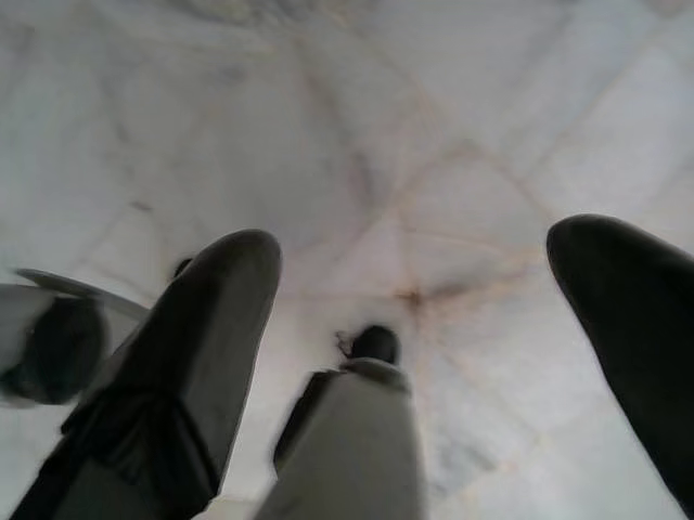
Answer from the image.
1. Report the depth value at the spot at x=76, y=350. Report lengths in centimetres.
31.8 cm.
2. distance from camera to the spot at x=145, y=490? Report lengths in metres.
That's 0.070 m.
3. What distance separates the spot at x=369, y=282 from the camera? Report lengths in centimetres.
About 62.3 cm.
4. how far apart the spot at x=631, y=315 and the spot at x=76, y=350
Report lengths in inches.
approx 13.8 in
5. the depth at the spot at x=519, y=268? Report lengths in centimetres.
Looks like 59.0 cm.
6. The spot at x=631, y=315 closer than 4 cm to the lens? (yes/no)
no
